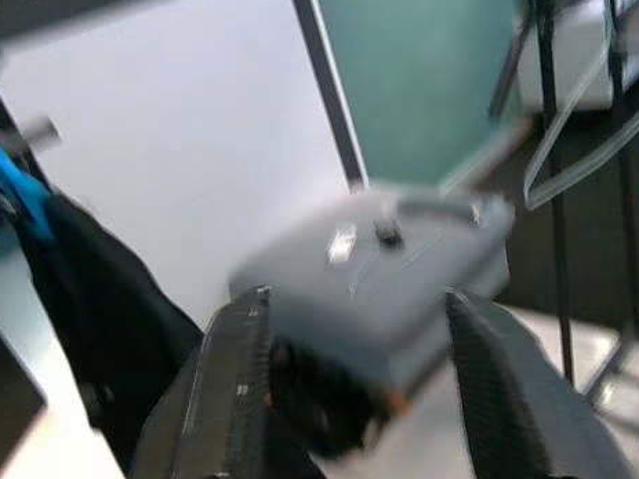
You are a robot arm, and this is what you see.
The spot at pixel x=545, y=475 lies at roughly 7 centimeters from the camera.
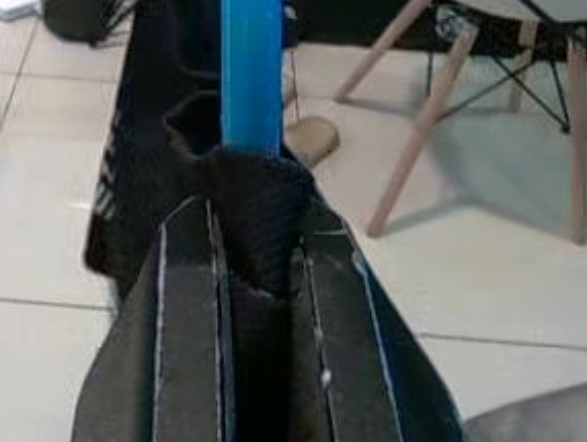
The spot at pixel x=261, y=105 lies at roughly 9 centimeters from the camera.
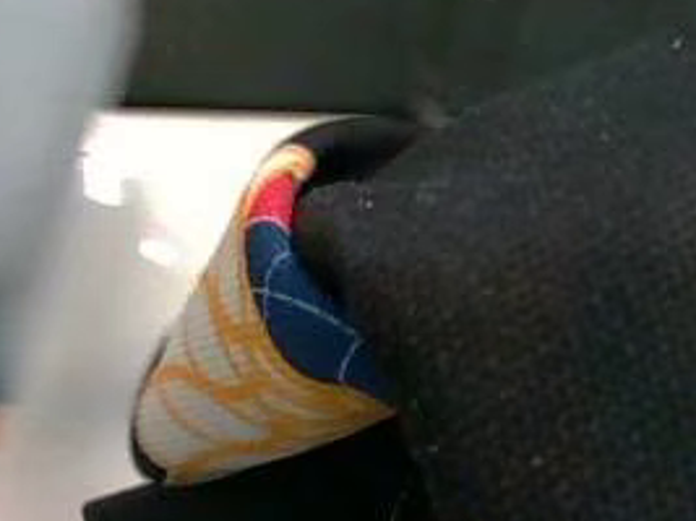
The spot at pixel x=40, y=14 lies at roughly 80 centimeters from the camera.
